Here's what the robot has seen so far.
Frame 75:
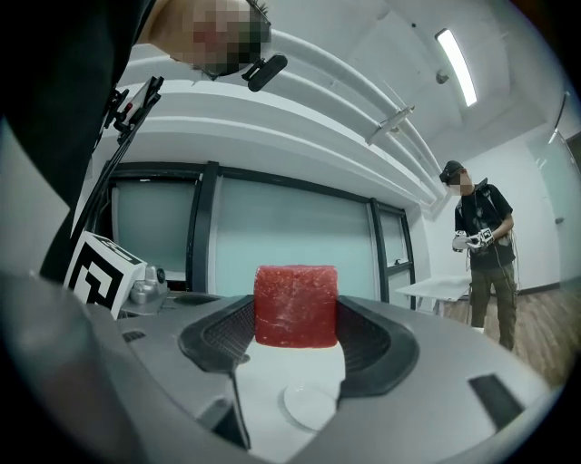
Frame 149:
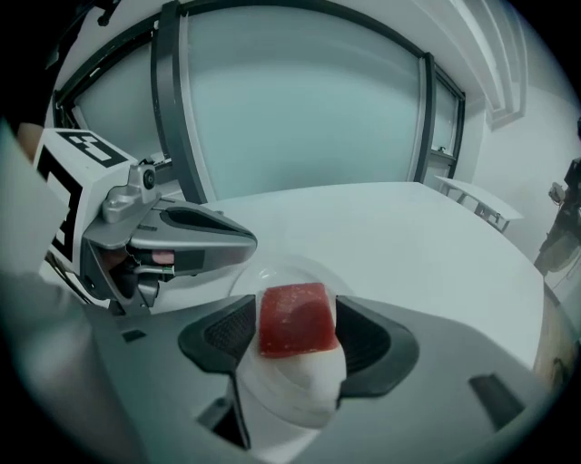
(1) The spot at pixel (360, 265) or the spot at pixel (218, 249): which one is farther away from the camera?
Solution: spot at pixel (360, 265)
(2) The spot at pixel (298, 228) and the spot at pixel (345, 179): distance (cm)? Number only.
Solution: 77.6
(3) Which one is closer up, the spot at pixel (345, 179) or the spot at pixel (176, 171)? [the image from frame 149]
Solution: spot at pixel (176, 171)
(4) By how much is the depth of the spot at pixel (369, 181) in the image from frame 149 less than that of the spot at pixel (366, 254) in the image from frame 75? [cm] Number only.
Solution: 43.2
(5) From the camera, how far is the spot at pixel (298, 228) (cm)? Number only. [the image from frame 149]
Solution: 27.8
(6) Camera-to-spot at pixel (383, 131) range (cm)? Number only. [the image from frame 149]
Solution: 71.4
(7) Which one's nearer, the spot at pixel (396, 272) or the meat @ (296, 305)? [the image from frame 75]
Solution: meat @ (296, 305)
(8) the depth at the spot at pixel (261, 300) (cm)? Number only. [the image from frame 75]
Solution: 9.3
